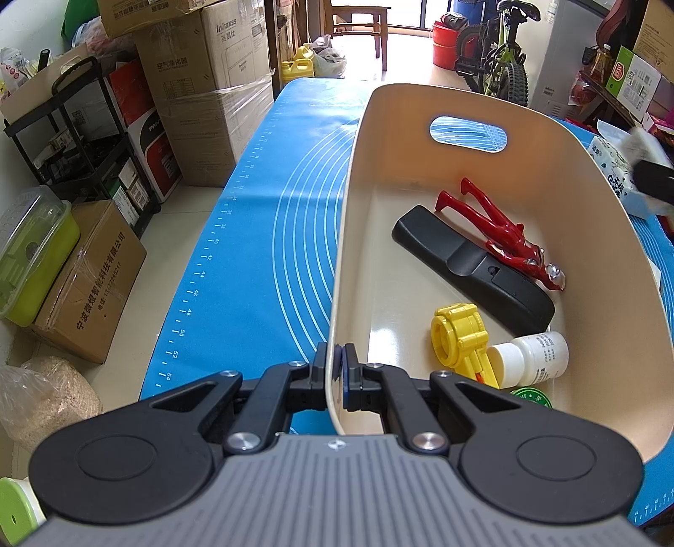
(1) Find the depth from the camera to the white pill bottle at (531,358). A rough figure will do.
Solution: The white pill bottle at (531,358) sits 7 in from the camera.
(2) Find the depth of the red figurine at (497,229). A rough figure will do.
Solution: The red figurine at (497,229) sits 10 in from the camera.
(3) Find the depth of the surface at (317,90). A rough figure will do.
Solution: The surface at (317,90) sits 19 in from the camera.
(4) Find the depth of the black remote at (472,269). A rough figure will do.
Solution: The black remote at (472,269) sits 10 in from the camera.
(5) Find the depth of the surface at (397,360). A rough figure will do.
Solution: The surface at (397,360) sits 9 in from the camera.
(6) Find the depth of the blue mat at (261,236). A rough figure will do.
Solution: The blue mat at (261,236) sits 12 in from the camera.
